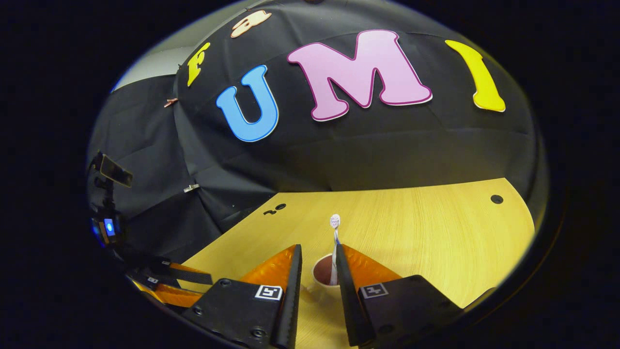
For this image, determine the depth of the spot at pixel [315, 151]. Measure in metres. Close to 0.545m.
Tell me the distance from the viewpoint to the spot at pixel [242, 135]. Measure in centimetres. Approximately 58.9cm.
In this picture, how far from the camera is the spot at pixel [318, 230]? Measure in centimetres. Roughly 45.1cm.
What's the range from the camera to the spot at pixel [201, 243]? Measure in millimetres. It's about 728mm away.
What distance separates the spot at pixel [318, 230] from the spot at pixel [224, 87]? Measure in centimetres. It comes to 73.7cm.
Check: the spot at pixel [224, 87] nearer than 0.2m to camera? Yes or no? No
